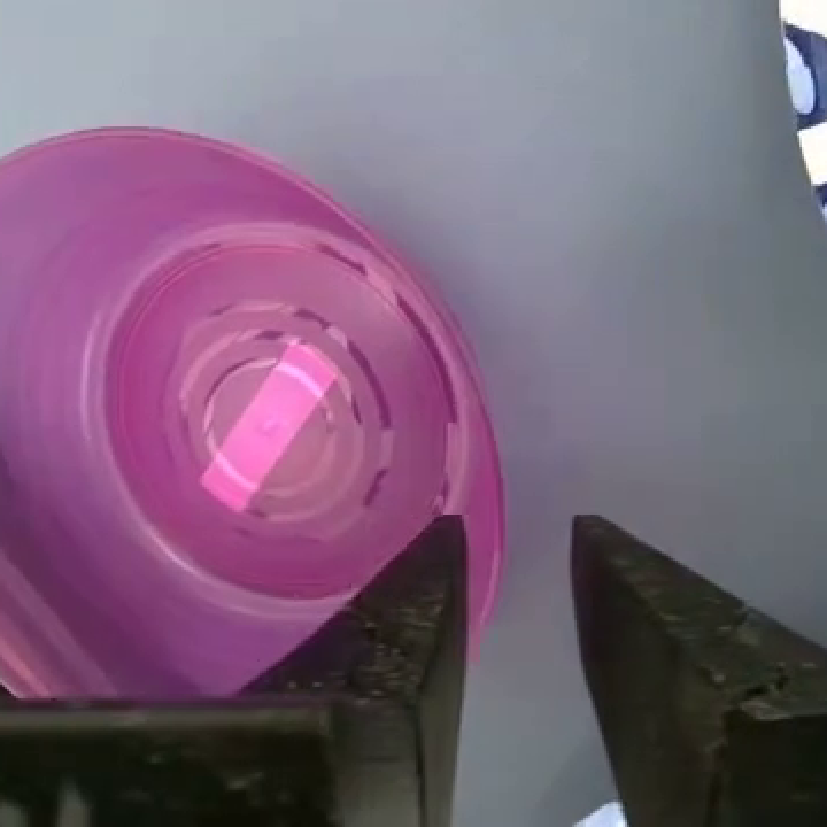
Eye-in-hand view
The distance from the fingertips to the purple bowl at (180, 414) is 8.4 cm.
